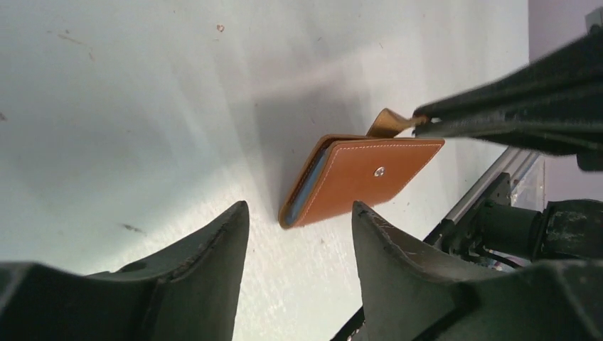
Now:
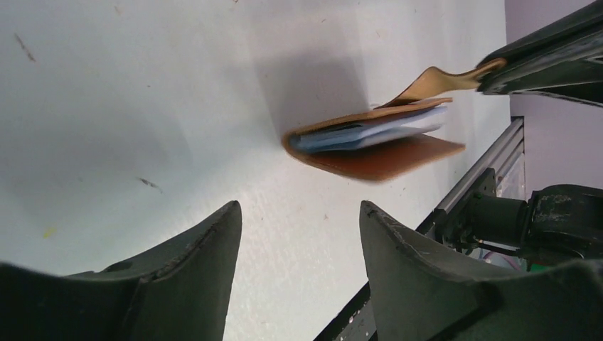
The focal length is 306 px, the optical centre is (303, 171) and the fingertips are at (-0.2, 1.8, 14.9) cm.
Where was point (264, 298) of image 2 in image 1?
[257, 326]
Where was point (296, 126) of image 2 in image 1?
[289, 154]
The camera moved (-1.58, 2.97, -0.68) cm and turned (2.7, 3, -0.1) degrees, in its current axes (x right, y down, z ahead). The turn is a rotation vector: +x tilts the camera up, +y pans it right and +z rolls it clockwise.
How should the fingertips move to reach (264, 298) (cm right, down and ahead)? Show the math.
Match in image 1: (257, 326)
Lens distortion: small
With the camera's turn undone = (257, 326) rotated by (-2.7, -3, 0.1) degrees = (239, 346)
Parallax in y = 346 - 298 = 48 px
Pixels from centre = 346 - 171 = 175 px
Depth = (focal length * move down - pixels from centre * move ahead) / parallax = (306 * 2.97 - 175 * (-0.68)) / 48 = (908.82 - (-119)) / 48 = 1027.82 / 48 = 21.4 cm
Right of the camera = (x - centre x) * depth / focal length = (264 - 303) * 21.4 / 306 = -2.7 cm
Down from the camera = (y - centre y) * depth / focal length = (298 - 171) * 21.4 / 306 = 8.9 cm
From the fingertips = (right, down, depth) - fingertips = (-2.7, 8.9, 21.4) - (-0.2, 1.8, 14.9) = (-2.5, 7.1, 6.5) cm
Would closing now pinch that exact spot? no
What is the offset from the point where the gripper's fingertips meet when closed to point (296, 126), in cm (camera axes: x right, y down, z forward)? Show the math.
Match in image 1: (289, 154)
Lens distortion: small
With the camera's turn undone = (289, 154) rotated by (-2.7, -3, 0.1) degrees = (273, 168)
Parallax in y = 168 - 126 = 42 px
Pixels from centre = 168 - 171 = -3 px
Depth = (focal length * move down - pixels from centre * move ahead) / parallax = (306 * 2.97 - (-3) * (-0.68)) / 42 = (908.82 - 2.04) / 42 = 906.78 / 42 = 21.6 cm
Right of the camera = (x - centre x) * depth / focal length = (296 - 303) * 21.6 / 306 = -0.5 cm
Down from the camera = (y - centre y) * depth / focal length = (126 - 171) * 21.6 / 306 = -3.2 cm
From the fingertips = (right, down, depth) - fingertips = (-0.5, -3.2, 21.6) - (-0.2, 1.8, 14.9) = (-0.3, -5.0, 6.7) cm
Would closing now pinch that exact spot? no
